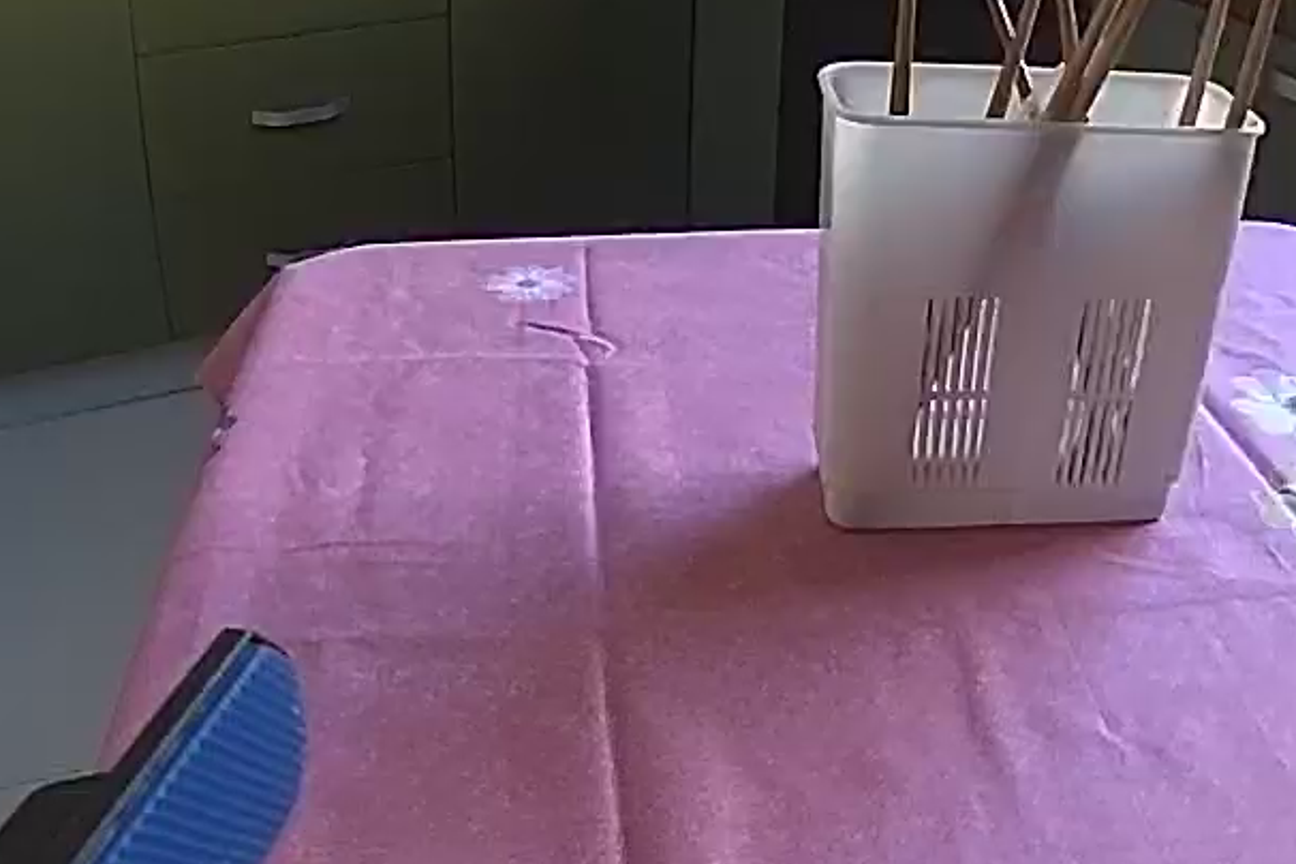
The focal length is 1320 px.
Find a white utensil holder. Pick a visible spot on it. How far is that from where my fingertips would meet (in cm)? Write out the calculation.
Where the fingertips would meet: pixel (838, 626), depth ≈ 13.1 cm
White utensil holder: pixel (1014, 283), depth ≈ 43.3 cm
Ahead = object depth - fingertip depth = 43.3 - 13.1 = 30.2 cm
Right of the fingertips ≈ 5.8 cm
Down from the fingertips ≈ -3.5 cm
Straight-line distance = sqrt(ahead^2 + right^2 + down^2) = sqrt(30.2^2 + 5.8^2 + (-3.5)^2) = 31.0 cm
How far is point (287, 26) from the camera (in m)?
1.722
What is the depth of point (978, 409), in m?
0.454
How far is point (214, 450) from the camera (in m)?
0.485
